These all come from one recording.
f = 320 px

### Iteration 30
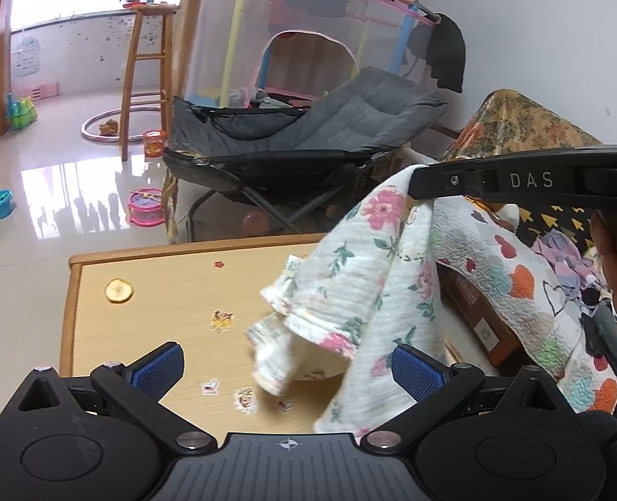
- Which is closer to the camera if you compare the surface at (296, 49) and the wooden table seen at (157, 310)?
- The wooden table seen at (157, 310)
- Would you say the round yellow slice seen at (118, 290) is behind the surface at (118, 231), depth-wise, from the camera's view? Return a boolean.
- False
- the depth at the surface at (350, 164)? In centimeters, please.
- About 84.4 centimeters
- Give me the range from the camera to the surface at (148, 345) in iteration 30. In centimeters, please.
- About 31.5 centimeters

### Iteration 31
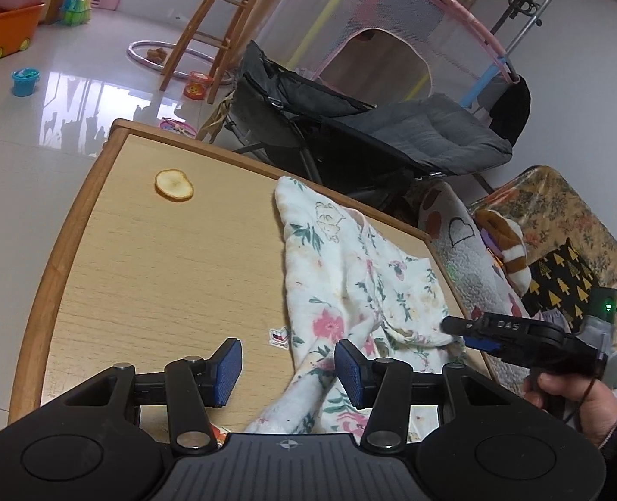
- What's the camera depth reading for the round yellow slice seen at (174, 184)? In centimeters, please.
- About 26.5 centimeters
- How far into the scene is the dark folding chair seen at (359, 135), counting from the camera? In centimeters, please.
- About 70.7 centimeters
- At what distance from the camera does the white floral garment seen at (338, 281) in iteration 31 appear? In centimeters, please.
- About 26.6 centimeters
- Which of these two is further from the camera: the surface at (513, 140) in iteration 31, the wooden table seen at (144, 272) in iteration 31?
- The surface at (513, 140) in iteration 31
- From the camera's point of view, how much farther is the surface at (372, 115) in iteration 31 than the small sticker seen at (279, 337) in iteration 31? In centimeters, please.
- About 88.4 centimeters
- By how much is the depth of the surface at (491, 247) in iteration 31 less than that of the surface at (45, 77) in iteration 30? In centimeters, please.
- 134.7 centimeters
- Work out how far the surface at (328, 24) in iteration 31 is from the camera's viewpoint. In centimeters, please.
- About 108.6 centimeters
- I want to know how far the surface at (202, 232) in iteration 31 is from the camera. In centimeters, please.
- About 25.2 centimeters
